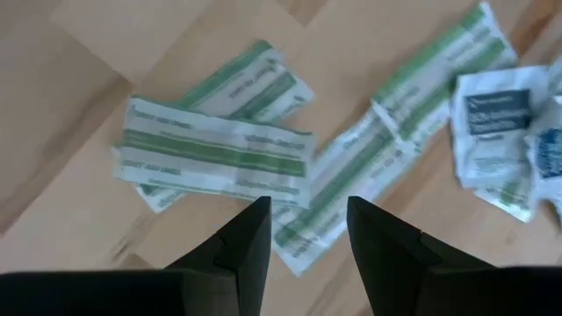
- Sorting the image centre and the green strip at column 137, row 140 by x descending, which comes first, the centre or the object?
1. the centre
2. the object
- 1
- Would the green strip be cut away before the middle if you cropped the photo bit by bit from its left side?
1. no
2. yes
- 2
